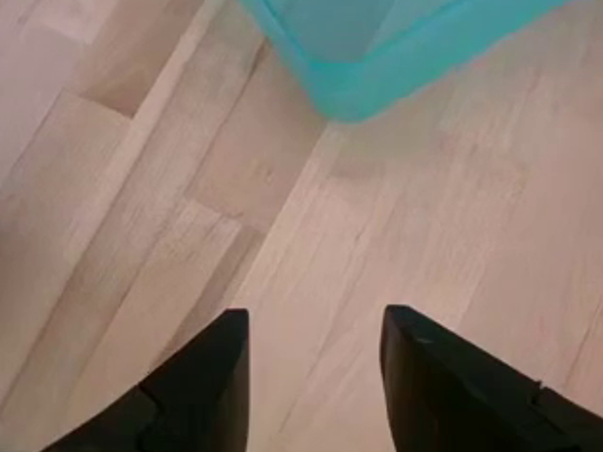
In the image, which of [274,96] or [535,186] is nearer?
[535,186]

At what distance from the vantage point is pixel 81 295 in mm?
294

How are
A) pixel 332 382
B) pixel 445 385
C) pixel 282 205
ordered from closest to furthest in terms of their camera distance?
pixel 445 385, pixel 332 382, pixel 282 205

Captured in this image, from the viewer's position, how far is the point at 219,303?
0.286 m

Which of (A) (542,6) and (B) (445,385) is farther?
(A) (542,6)

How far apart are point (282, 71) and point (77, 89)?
11.2cm

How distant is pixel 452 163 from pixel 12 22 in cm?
25.9

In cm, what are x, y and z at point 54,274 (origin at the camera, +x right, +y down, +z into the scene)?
(-12.3, 2.4, 29.9)

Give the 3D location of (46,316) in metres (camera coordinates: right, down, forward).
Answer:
(-0.125, 0.044, 0.293)

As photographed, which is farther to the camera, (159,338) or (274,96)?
(274,96)

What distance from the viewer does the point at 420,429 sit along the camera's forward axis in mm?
87

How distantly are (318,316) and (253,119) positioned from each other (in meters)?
0.105

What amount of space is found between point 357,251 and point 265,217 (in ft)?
0.152

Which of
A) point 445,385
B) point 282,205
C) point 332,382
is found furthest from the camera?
point 282,205

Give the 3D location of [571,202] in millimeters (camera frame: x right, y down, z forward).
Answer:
(118, -10, 285)

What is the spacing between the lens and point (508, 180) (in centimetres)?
29.0

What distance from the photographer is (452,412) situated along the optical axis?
0.077 meters

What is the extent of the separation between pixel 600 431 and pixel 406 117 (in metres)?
0.250

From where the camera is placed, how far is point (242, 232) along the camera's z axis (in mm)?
295

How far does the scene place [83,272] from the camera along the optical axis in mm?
298

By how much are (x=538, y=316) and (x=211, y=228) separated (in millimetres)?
151

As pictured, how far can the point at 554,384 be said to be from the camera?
263 millimetres

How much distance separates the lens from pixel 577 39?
12.08 inches
